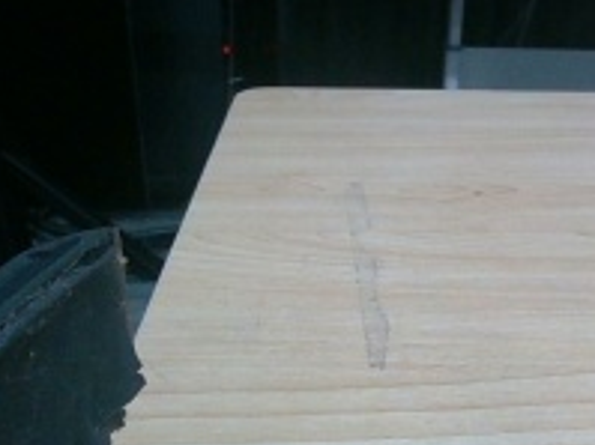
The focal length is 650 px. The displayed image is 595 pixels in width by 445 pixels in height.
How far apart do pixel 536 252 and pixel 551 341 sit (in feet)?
0.227

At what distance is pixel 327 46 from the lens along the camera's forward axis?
1.448 metres

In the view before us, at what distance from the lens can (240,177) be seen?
36.5 cm

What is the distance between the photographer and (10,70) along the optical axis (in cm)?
131.5

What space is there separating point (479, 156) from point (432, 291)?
0.519ft

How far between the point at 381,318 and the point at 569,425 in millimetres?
81

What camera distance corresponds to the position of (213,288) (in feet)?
0.890

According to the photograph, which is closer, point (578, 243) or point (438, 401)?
point (438, 401)

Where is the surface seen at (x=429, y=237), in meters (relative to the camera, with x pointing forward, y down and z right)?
(0.308, 0.007, 0.064)

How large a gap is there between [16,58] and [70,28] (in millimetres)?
116

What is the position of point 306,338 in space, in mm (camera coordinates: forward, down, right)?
(242, 43, 4)

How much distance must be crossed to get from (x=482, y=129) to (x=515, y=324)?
0.725 feet

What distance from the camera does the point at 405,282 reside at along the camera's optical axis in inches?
10.85

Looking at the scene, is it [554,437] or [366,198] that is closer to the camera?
[554,437]

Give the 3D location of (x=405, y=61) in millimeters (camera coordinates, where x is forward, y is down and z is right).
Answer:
(1464, -368, 249)

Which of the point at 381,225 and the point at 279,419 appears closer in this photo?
the point at 279,419

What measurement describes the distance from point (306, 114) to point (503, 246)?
0.205 metres

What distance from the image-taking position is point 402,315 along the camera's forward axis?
25.4cm

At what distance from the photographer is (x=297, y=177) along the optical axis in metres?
0.366

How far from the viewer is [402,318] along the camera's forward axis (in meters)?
0.253

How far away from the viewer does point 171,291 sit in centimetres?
27.0
